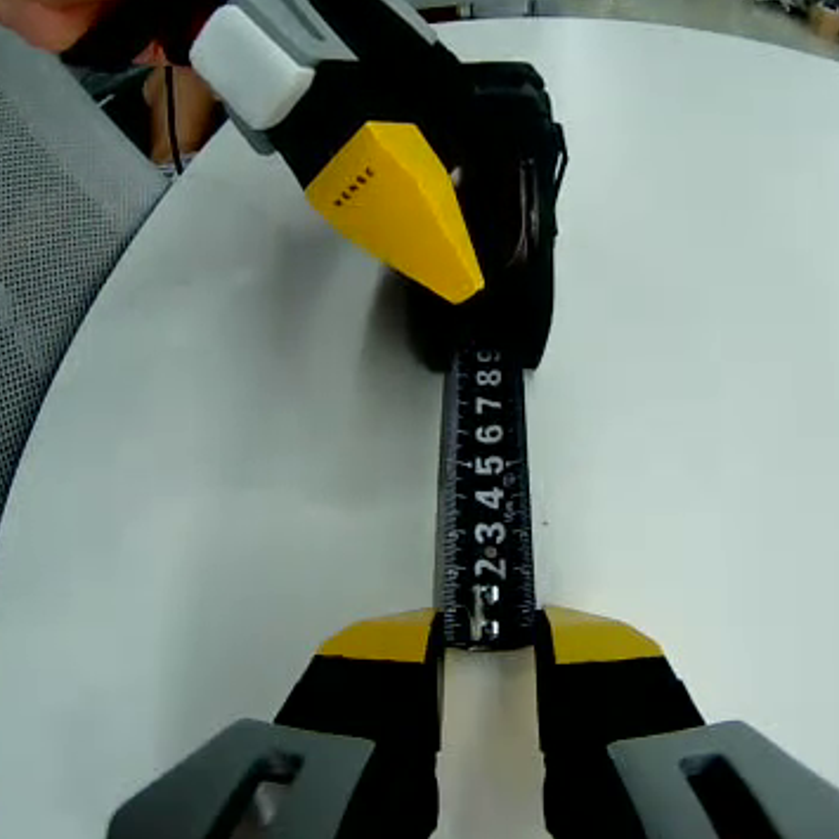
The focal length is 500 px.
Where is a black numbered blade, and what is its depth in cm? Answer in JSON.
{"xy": [485, 573], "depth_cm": 11.7}
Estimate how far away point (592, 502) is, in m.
0.143
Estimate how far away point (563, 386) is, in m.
0.166
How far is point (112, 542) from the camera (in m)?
0.141
